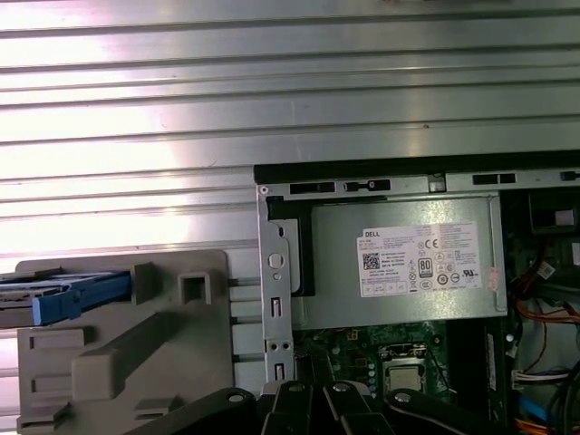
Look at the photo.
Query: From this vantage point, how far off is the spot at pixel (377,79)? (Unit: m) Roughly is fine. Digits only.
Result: 0.39
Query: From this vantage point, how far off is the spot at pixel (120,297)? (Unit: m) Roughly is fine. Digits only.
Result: 0.32
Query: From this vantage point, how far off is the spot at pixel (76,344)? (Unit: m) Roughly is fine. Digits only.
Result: 0.36
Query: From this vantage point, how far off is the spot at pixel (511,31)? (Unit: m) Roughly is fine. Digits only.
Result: 0.40
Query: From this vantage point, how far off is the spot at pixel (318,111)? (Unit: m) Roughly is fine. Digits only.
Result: 0.39
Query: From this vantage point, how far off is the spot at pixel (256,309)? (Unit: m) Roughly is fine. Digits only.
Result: 0.38
